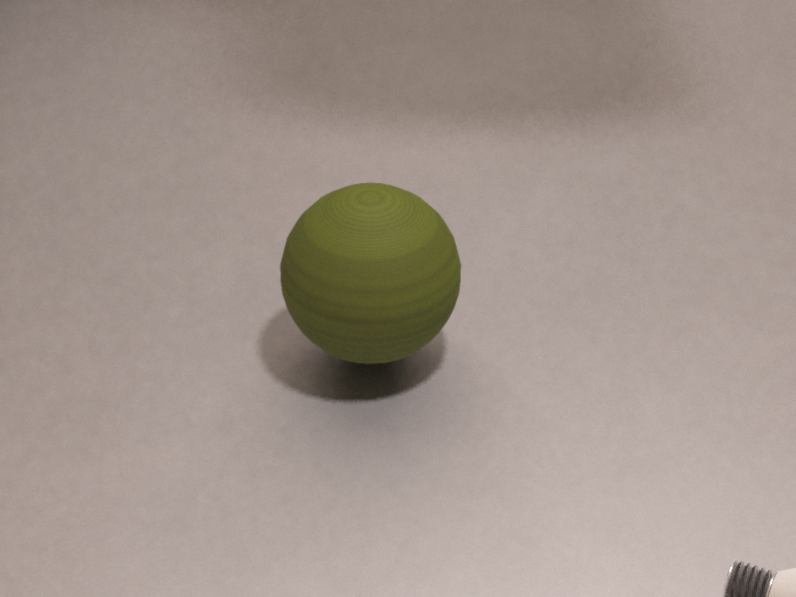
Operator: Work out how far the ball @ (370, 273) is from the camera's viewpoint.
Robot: 56.2 centimetres
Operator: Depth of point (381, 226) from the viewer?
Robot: 56.6 centimetres
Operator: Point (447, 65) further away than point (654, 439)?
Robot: Yep
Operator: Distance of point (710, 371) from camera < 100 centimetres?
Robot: Yep
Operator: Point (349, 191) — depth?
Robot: 57.8 centimetres
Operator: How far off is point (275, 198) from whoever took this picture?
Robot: 67.9 centimetres
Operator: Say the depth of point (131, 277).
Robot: 63.8 centimetres
